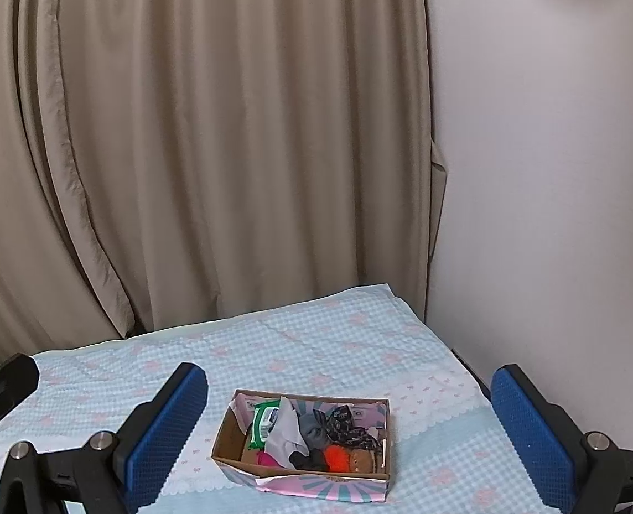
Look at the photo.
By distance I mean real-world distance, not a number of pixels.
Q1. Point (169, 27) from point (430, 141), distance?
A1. 84.4 cm

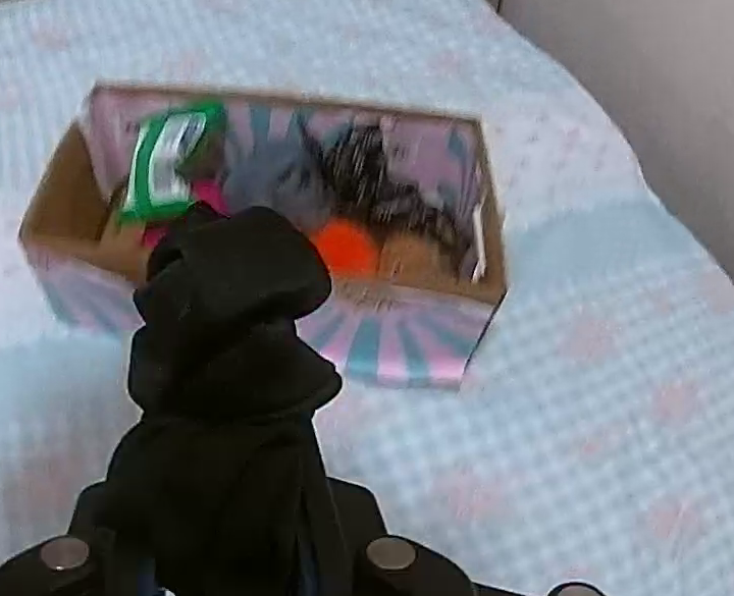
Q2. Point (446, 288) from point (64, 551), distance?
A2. 31.2 cm

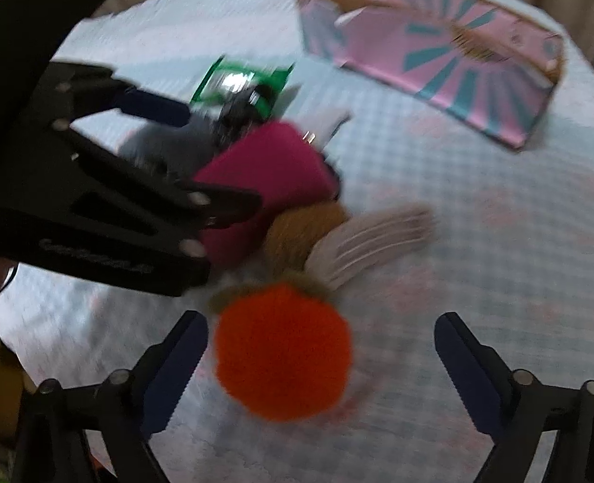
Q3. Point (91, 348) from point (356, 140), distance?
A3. 31.6 cm

